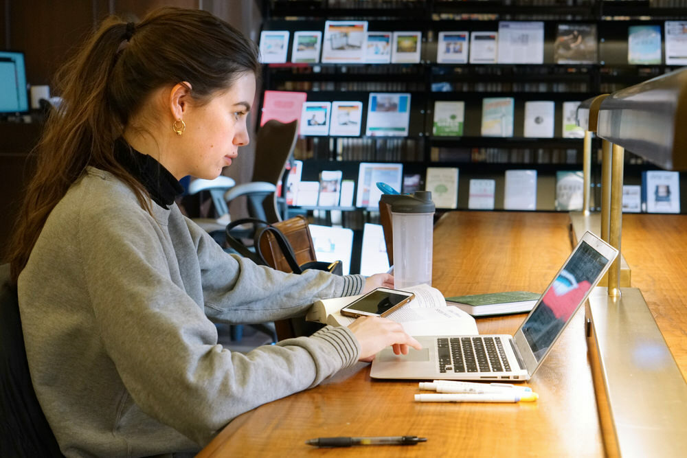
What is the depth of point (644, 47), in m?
4.926
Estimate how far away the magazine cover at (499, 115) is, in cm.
507.8
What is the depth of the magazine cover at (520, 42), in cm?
500.8
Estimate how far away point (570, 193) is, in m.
5.023
